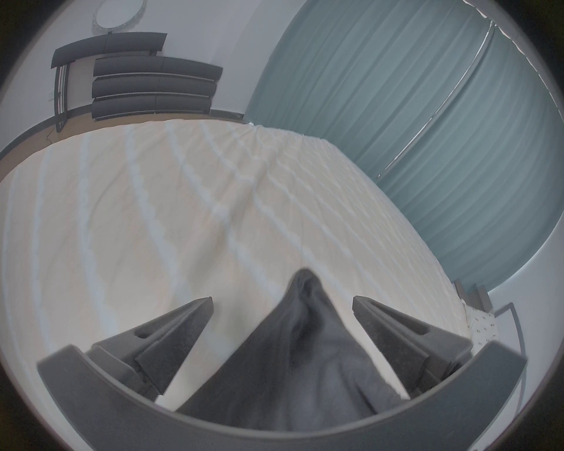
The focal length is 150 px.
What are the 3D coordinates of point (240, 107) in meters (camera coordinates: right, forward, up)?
(-0.509, 1.577, 1.479)

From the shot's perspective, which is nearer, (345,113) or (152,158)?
(152,158)

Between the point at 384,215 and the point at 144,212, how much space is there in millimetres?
677

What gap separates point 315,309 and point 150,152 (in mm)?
305

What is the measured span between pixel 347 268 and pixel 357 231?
126 mm

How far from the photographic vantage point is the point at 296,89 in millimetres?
1206

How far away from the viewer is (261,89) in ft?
4.683

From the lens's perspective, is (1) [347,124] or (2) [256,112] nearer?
(1) [347,124]

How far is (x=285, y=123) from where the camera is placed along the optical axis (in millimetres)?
1438

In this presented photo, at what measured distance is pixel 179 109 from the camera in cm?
113.5

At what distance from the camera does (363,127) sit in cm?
101.4

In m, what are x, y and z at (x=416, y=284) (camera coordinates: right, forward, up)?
(0.397, 0.336, -0.173)

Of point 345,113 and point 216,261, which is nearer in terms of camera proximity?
point 216,261

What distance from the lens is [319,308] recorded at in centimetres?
14.5

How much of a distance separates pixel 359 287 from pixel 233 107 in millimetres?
2149

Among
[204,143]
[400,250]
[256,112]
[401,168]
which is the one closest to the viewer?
[204,143]

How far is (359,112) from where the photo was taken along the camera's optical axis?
98.2cm

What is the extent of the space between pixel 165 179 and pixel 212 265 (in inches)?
5.17

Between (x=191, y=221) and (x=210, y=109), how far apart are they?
1.923 meters

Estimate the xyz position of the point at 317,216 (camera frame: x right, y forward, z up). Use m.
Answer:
(0.067, 0.278, 0.016)

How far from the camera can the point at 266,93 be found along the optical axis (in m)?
1.411

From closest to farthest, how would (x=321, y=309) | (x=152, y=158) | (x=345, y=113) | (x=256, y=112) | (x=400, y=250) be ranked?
(x=321, y=309) < (x=152, y=158) < (x=400, y=250) < (x=345, y=113) < (x=256, y=112)

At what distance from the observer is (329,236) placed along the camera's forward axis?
0.259 m
